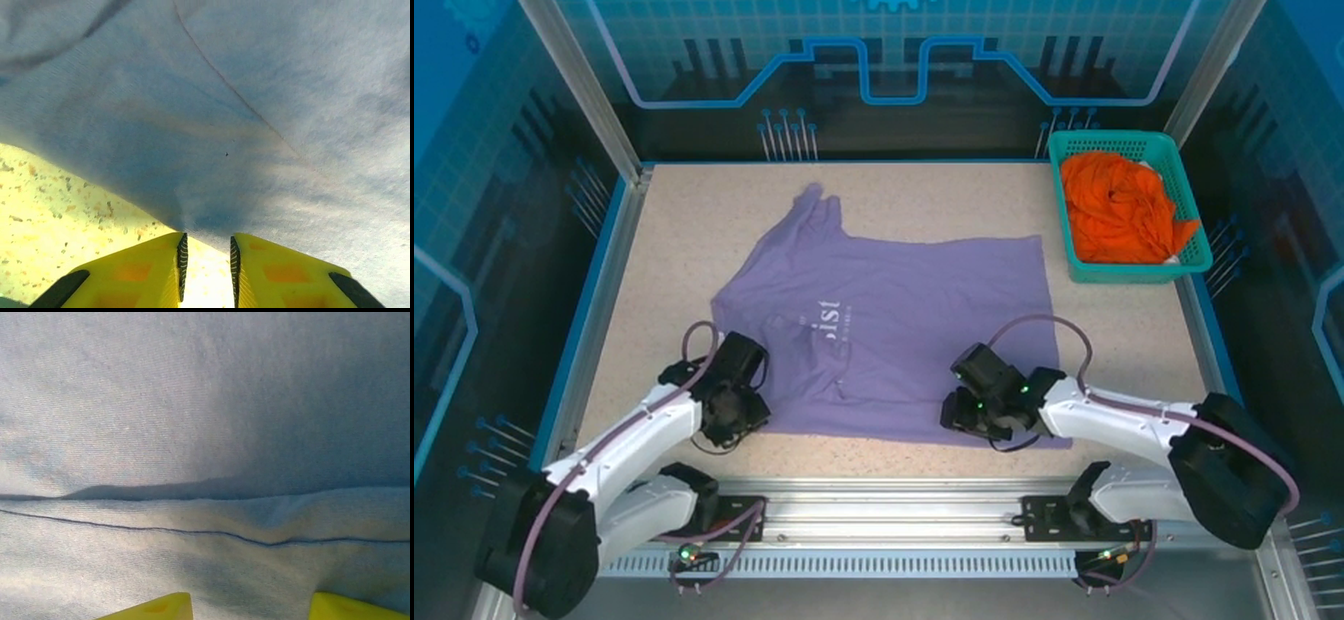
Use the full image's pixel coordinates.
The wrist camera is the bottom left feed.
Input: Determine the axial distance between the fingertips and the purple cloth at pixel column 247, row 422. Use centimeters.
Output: 1.6 centimeters
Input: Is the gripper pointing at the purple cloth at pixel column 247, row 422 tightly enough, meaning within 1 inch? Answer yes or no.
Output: no
